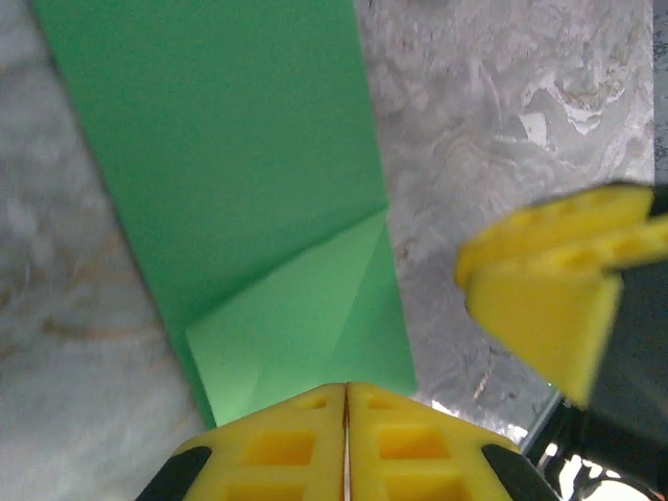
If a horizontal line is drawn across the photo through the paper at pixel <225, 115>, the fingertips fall below it.
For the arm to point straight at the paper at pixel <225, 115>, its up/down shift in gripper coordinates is 5.5 cm up.
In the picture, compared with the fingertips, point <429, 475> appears lower.
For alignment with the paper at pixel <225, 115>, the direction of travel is left.
